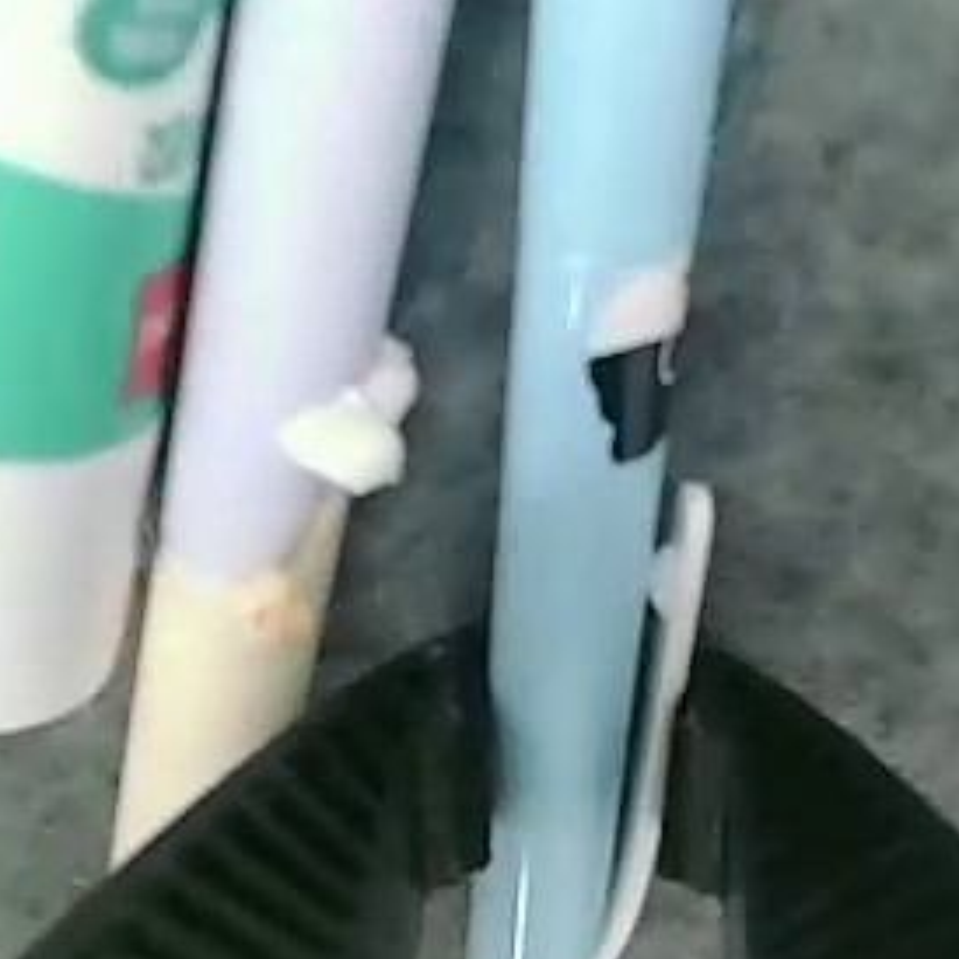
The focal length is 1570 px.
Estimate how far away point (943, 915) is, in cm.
9.9
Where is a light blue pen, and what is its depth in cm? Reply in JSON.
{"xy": [617, 127], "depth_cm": 10.1}
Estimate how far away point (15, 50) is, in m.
0.089
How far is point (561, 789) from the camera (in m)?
0.122
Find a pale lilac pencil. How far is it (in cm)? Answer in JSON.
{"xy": [337, 92], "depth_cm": 9.8}
